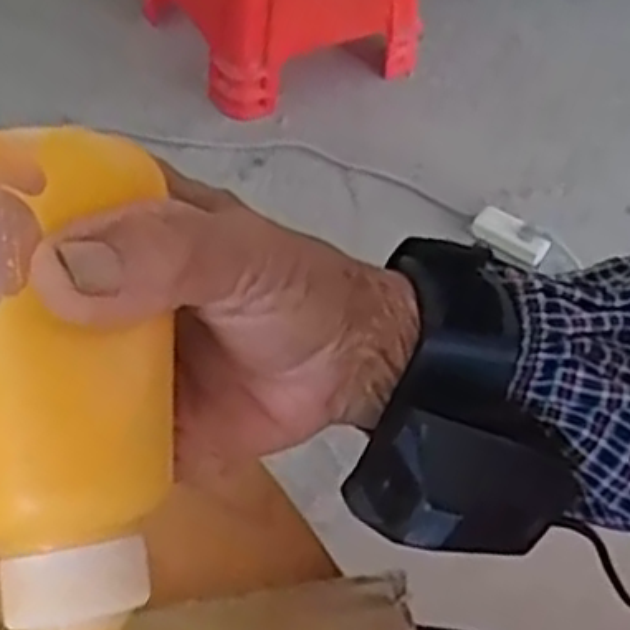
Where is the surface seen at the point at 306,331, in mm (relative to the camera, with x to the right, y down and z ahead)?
(-2, 4, 239)

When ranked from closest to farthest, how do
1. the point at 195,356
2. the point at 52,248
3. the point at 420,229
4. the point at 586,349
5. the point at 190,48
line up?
the point at 52,248 → the point at 195,356 → the point at 586,349 → the point at 420,229 → the point at 190,48

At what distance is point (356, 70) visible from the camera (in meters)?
1.651

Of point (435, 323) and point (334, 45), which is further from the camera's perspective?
point (334, 45)

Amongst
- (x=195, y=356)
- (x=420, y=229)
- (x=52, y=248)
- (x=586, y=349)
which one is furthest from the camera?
(x=420, y=229)

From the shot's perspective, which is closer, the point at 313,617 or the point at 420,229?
the point at 313,617

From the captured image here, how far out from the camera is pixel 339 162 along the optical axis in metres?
1.528

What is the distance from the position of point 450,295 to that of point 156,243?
11.1 centimetres

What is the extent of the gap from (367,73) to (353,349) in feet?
4.856

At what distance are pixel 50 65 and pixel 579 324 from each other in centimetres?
158.8

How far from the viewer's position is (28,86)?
1.740 metres

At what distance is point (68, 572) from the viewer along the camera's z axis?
200mm

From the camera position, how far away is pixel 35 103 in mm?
1757

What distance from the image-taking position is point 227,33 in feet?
4.978

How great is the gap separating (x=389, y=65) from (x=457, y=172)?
9.50 inches

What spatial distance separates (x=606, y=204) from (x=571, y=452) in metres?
1.324

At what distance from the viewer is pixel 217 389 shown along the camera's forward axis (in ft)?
0.873

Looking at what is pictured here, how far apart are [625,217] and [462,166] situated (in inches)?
12.93

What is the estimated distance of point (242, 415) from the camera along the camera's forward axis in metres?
0.269

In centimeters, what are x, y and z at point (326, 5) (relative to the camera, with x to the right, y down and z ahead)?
(1.8, -49.3, 150.3)

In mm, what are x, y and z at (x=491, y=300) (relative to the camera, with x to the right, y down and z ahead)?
(54, -5, 291)

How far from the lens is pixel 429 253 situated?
28.8cm

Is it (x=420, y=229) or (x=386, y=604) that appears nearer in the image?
(x=386, y=604)
